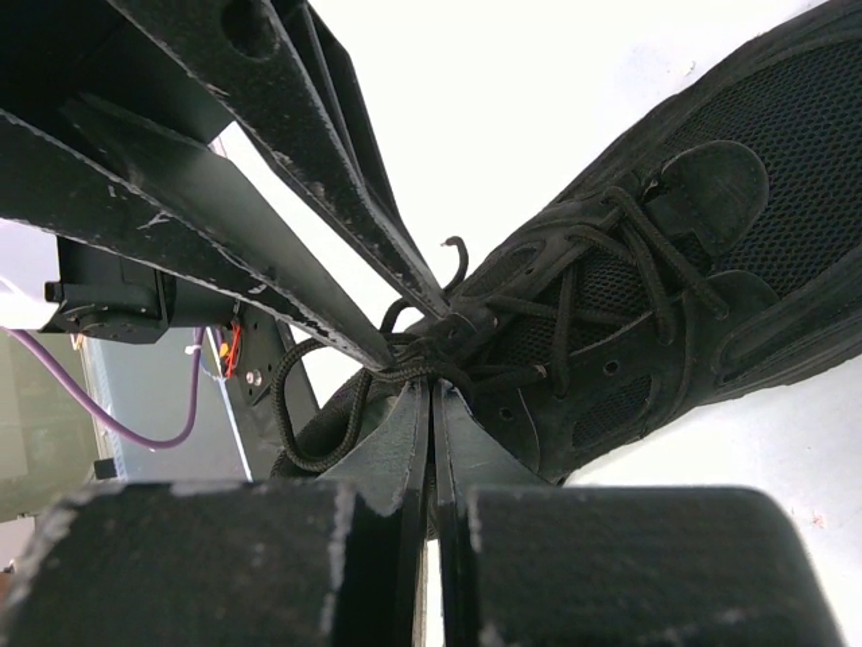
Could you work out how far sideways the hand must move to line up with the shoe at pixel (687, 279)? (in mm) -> right by 64
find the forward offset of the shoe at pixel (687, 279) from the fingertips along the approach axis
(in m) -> 0.010
